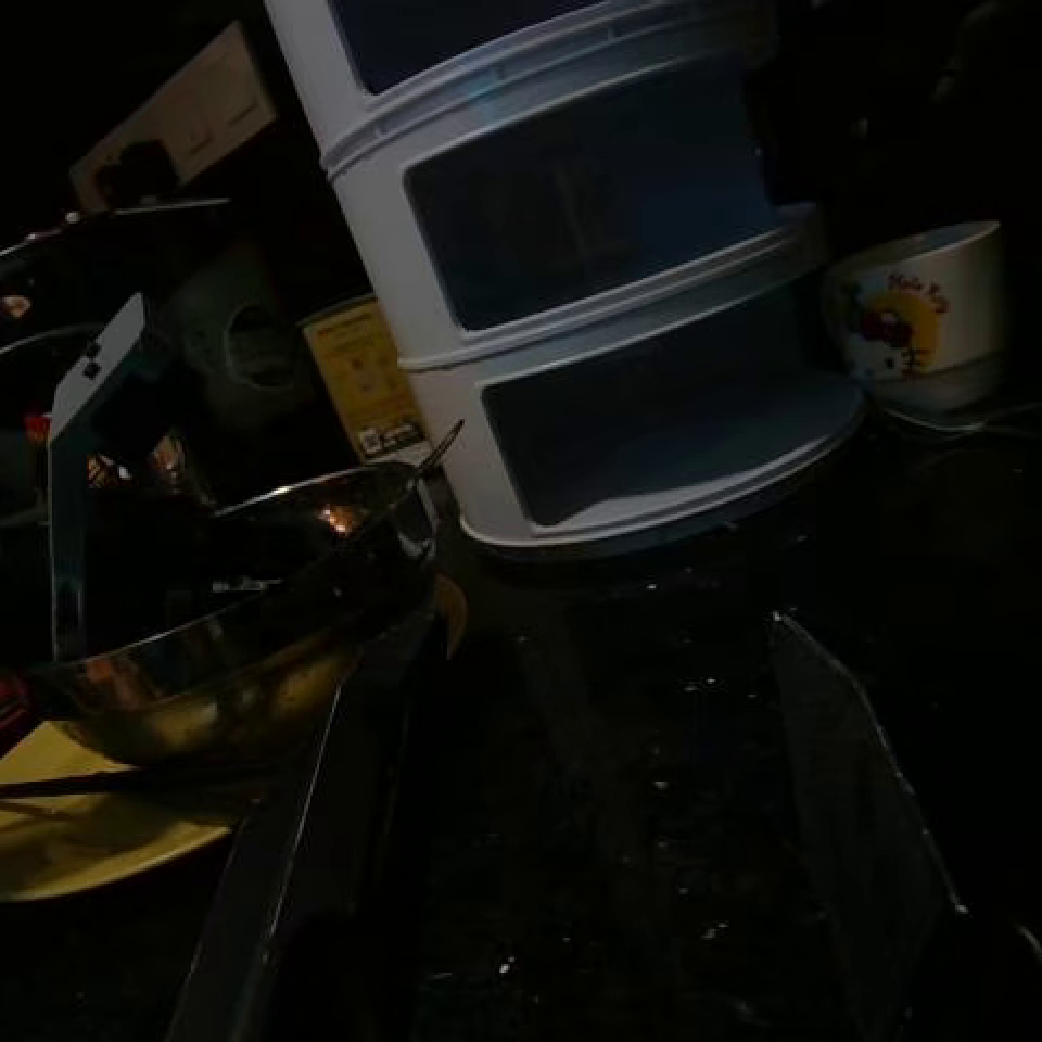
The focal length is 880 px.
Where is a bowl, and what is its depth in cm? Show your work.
Pixel: (242, 684)
Endpoints: (110, 755), (422, 486)
Size in the image = √((422 - 110)² + (755 - 486)²) = 412 px
True size ≈ 13.7 cm
Distance = focal length · true size / size in the image = 880 · 13.7 / 412 = 29.3 cm
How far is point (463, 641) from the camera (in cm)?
38.1
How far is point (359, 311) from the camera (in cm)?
67.1
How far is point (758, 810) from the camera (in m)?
0.22
